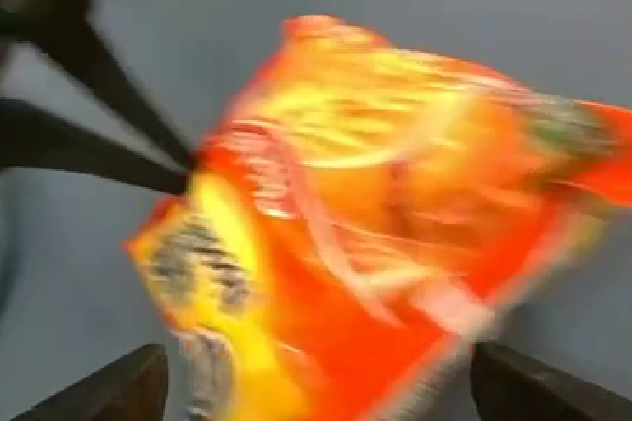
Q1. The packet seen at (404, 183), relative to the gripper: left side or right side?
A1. right

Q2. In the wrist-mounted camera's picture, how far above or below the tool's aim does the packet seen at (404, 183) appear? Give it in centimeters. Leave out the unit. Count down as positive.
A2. -3.2

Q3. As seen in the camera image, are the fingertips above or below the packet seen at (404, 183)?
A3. below

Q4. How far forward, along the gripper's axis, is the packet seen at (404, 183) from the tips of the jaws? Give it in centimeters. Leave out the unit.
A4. 3.3

